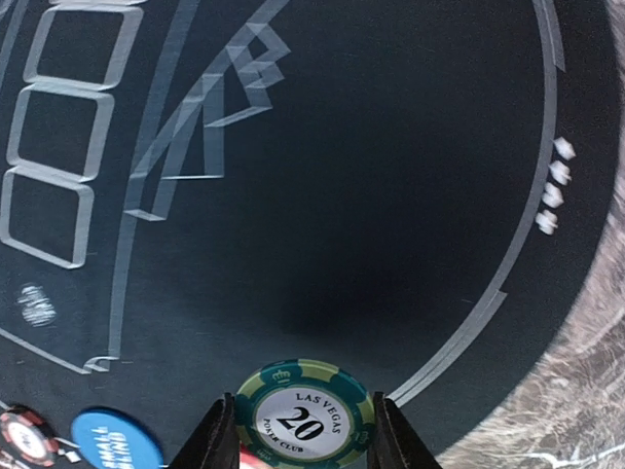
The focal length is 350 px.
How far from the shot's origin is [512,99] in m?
0.117

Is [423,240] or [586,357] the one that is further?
[586,357]

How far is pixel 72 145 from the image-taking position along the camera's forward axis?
111 mm

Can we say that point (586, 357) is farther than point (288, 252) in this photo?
Yes

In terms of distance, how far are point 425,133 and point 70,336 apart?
0.547 ft

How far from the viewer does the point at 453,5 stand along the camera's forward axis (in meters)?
0.109

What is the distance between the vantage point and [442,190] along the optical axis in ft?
0.401

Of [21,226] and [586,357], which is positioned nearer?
[21,226]

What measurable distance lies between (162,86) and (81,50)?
0.042 metres

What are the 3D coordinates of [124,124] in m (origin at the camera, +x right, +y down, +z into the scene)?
(-0.068, -0.040, 0.111)

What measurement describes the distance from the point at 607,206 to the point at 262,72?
0.164m

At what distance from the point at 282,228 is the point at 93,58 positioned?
0.327 feet

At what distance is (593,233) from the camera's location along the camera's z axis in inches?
5.11

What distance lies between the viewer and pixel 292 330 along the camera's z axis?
12.8 cm

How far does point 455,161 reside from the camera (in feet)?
0.395

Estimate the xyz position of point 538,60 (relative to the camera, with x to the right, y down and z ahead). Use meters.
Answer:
(0.095, -0.073, 0.114)

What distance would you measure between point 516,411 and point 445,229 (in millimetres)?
113

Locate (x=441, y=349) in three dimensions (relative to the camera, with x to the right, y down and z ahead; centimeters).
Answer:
(5.4, 4.7, 13.4)

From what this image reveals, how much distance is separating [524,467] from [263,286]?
19.8cm

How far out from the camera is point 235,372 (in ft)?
0.428

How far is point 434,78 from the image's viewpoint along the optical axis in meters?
0.114
